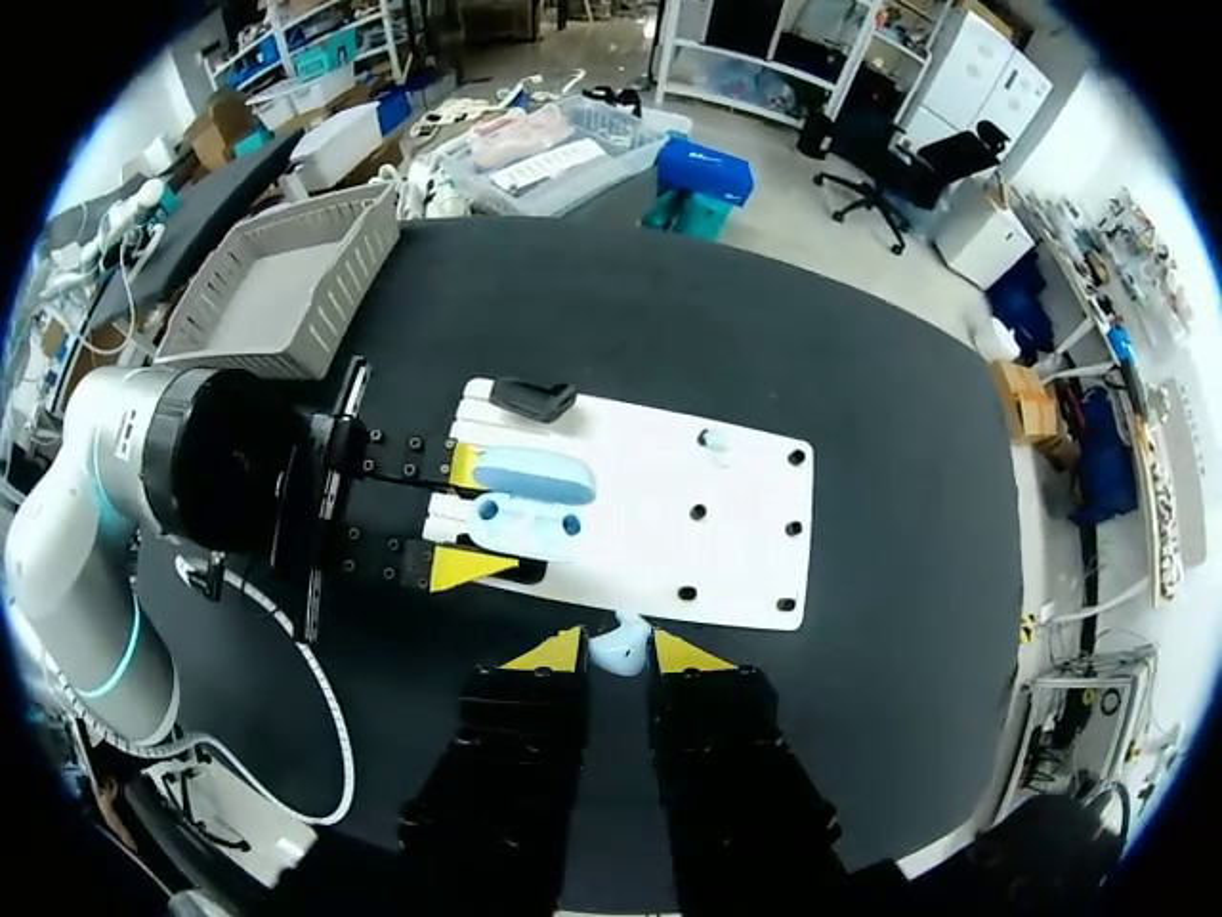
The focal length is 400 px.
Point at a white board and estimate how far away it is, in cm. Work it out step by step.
Location: (646, 549)
Edges: (613, 608), (645, 408)
Size in pixels = sqrt((645 - 613)^2 + (608 - 408)^2) = 203 px
Real size: about 15.6 cm
Depth = focal length * real size / size in pixels = 400 * 15.6 / 203 = 30.7 cm
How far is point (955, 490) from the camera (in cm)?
33.6
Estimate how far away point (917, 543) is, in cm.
31.4
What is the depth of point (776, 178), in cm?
166.7
